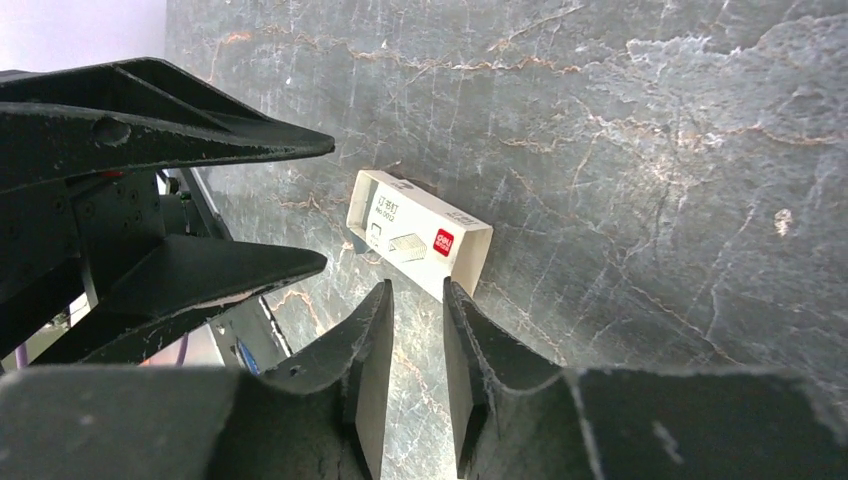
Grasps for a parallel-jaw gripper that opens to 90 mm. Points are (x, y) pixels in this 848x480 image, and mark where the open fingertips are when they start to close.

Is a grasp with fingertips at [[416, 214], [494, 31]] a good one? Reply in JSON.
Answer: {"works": false, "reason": "finger_hits_object"}

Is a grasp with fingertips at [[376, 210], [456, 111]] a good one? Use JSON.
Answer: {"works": false, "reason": "finger_hits_object"}

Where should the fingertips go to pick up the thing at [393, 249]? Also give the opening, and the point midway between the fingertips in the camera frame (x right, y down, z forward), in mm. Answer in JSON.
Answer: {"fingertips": [[404, 279], [432, 167]], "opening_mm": 52, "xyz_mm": [-2, -7, 185]}

